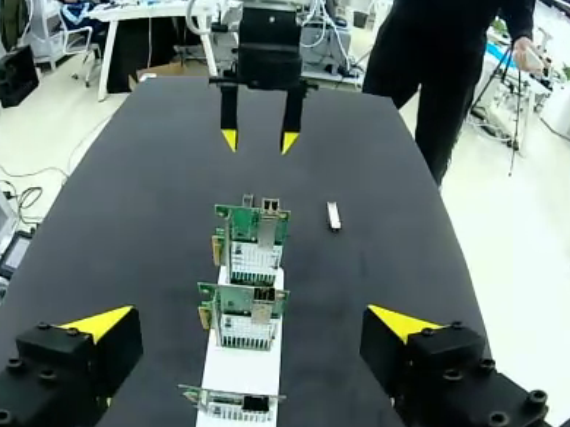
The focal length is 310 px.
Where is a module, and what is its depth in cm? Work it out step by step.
Pixel: (247, 243)
Edge pixels: (214, 236), (284, 243)
Size in the image = √((284 - 214)² + (243 - 236)²) = 70 px
True size ≈ 6.5 cm
Depth = focal length · true size / size in the image = 310 · 6.5 / 70 = 28.8 cm
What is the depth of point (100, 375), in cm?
7.1
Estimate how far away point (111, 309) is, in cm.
33.2
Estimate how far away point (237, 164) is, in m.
0.524
